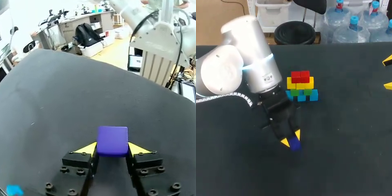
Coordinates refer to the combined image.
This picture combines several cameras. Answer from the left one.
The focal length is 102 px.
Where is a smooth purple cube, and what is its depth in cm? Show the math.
Position in the image: (112, 141)
Edge pixels: (96, 141), (128, 141)
Span in the image = 128 − 96 = 32 px
Physical span ≈ 3.0 cm
Depth = focal length × physical span ÷ span in the image = 102 × 3.0 ÷ 32 = 9.6 cm
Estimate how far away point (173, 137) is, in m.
0.13
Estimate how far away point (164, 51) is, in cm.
33.5
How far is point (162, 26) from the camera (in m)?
0.26
